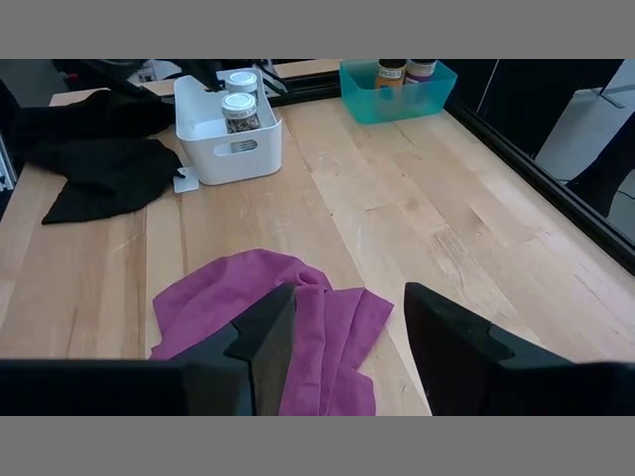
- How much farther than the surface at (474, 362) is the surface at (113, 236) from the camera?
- 0.343 meters
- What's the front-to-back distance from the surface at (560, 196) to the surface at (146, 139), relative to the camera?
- 0.081 meters
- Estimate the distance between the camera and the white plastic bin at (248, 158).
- 0.450 meters
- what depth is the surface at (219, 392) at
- 0.046 meters
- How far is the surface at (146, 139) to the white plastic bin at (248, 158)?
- 0.195 meters
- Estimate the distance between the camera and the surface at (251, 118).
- 0.417 meters
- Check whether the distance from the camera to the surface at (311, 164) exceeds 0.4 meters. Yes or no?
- Yes
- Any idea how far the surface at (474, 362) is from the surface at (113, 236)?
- 0.454 meters
